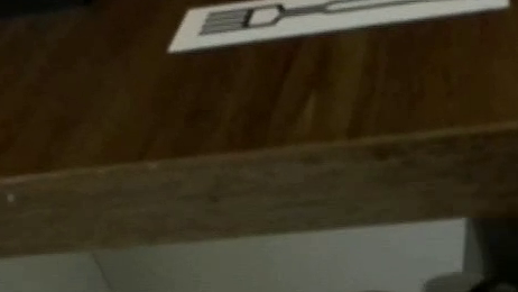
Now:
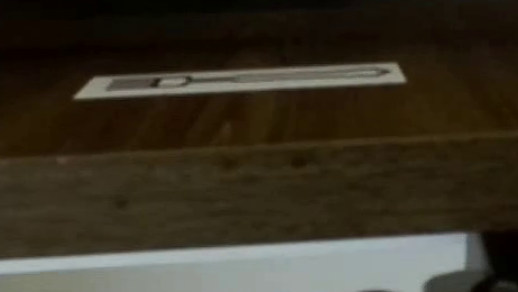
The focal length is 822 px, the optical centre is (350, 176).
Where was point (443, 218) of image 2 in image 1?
moved
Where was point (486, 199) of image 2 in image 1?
moved
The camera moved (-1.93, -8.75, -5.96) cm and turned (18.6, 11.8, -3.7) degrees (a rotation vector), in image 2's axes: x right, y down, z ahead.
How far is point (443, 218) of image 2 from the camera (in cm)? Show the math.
In image 1: it moved, so can't triangulate
Estimated depth ≈ 15.0 cm
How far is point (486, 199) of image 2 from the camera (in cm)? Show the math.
In image 1: it moved, so can't triangulate
Estimated depth ≈ 14.9 cm
